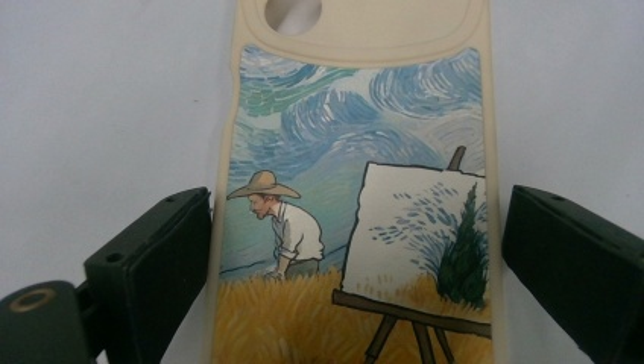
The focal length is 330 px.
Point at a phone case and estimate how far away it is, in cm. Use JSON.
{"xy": [356, 261], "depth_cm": 7.9}
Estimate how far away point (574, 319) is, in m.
0.07
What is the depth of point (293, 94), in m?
0.09
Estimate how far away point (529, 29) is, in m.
0.11
